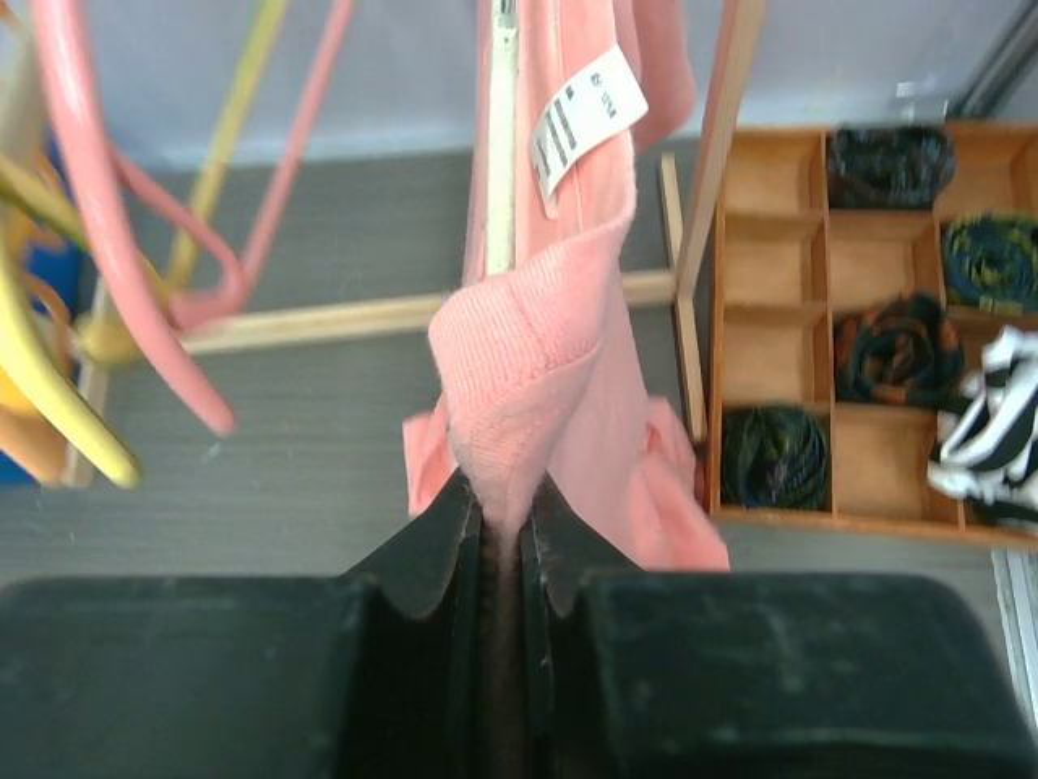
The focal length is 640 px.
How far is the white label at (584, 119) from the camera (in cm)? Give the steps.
True span ≈ 3.1 cm
Edge pixels: (535, 174), (630, 70)
Apparent span = √((630 - 535)² + (174 - 70)²) = 141 px
Distance from the camera = focal length × true span / apparent span = 640 × 3.1 / 141 = 14.1 cm
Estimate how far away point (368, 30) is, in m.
0.563
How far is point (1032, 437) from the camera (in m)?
0.410
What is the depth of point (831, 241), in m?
0.554
